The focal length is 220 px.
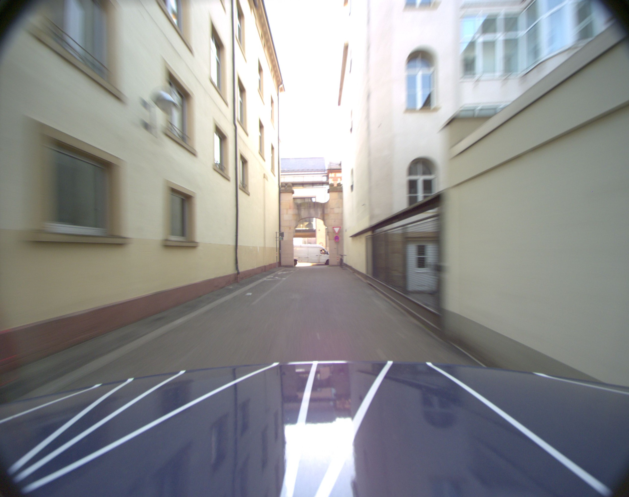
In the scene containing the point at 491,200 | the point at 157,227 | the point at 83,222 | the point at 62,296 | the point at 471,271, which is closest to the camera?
the point at 491,200

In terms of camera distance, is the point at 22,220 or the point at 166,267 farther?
the point at 166,267

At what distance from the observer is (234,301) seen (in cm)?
758

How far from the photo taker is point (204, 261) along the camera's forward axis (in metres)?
7.72

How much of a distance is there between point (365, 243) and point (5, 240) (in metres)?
9.60

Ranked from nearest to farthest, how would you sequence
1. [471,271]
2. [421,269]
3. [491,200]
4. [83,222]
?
[491,200] < [471,271] < [83,222] < [421,269]

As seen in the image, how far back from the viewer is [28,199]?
3.12 meters

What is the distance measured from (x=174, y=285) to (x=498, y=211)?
7.23 meters

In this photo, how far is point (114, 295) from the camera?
4.43 meters

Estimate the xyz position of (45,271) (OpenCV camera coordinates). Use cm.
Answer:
(-409, 32, 335)

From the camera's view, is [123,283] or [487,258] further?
[123,283]

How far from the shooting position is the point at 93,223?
4348 mm

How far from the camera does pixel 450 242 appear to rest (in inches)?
132

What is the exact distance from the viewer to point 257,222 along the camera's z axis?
14031 millimetres

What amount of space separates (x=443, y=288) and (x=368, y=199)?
20.8 ft

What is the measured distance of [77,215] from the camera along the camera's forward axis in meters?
4.48

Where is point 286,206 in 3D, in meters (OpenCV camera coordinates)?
(-2.70, -4.17, 20.68)

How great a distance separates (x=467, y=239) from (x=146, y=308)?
655 cm

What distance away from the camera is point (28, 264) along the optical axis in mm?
3124

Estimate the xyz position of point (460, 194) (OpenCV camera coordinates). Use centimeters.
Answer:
(205, -80, 312)

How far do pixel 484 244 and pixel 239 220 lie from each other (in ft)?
33.4

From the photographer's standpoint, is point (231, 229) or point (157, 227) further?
point (231, 229)

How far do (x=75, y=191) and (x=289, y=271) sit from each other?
13121 mm
